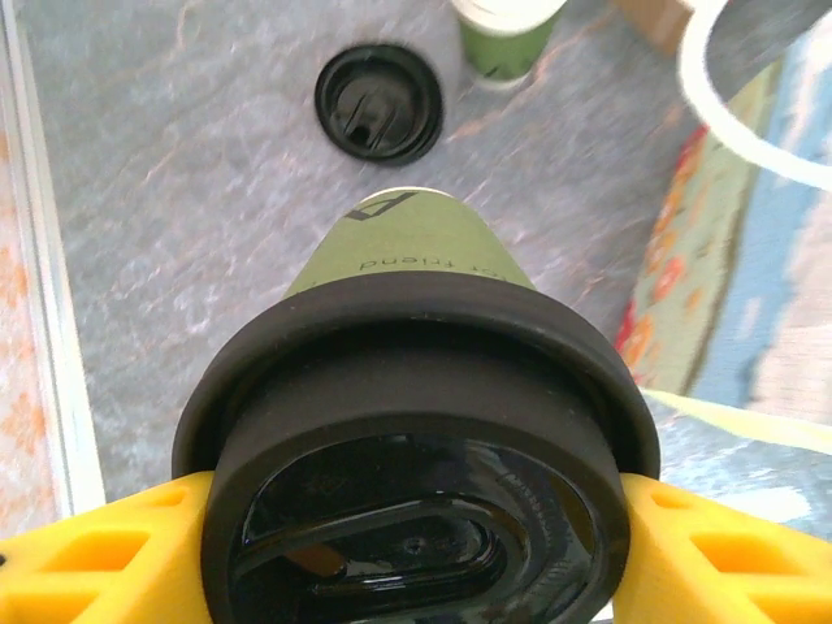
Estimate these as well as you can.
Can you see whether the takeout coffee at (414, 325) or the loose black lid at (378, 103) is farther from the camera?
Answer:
The loose black lid
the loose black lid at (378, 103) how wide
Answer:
~9.5 cm
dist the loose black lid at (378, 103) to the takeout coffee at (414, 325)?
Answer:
~35.5 cm
